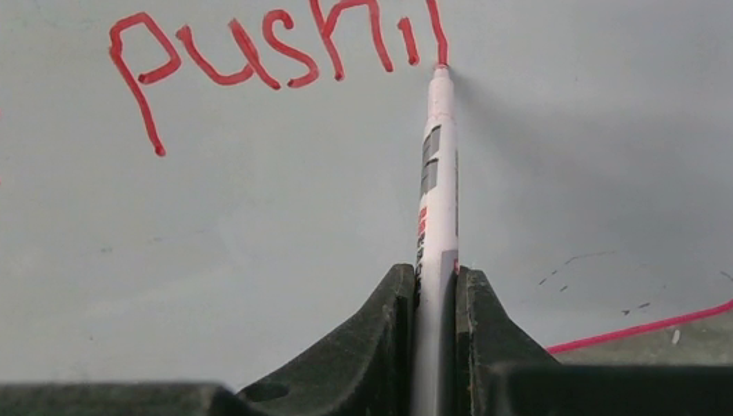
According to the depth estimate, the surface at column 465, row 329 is 102 millimeters from the camera.
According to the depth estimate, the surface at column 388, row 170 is 225 millimeters from the camera.
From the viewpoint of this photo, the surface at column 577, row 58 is 195 millimeters away.
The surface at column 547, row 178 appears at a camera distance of 232 millimeters.
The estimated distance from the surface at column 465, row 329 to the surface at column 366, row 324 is 18 millimeters.
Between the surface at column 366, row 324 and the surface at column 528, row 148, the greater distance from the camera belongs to the surface at column 528, row 148.
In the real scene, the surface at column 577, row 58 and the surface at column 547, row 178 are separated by 54 millimeters, point to point.
